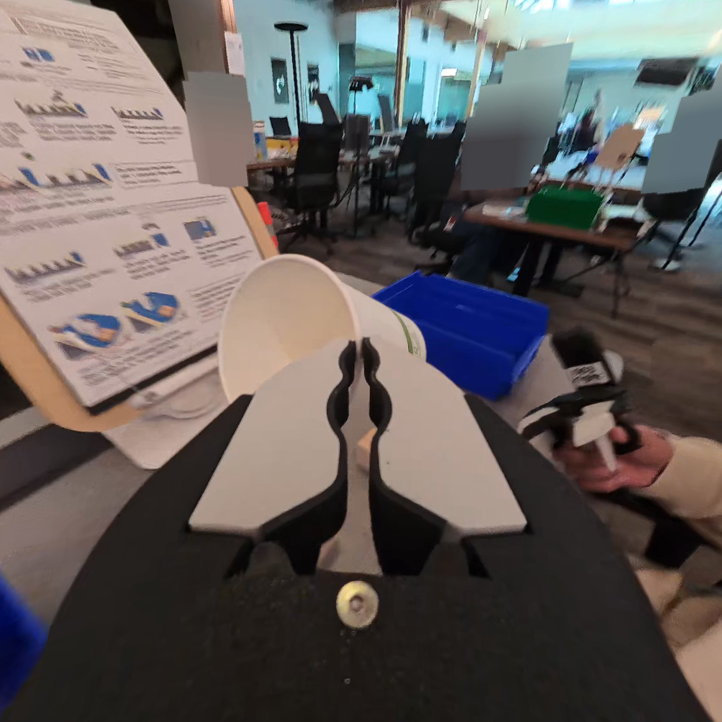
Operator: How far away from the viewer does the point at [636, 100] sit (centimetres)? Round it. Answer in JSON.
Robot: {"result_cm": 432}
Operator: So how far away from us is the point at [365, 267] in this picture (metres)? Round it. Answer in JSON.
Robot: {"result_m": 3.05}
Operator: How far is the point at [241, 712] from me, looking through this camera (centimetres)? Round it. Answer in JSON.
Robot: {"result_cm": 4}
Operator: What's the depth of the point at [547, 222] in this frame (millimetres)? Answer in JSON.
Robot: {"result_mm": 1622}
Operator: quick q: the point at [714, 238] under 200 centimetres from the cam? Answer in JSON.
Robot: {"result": false}
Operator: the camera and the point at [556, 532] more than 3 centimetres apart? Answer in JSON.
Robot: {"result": true}
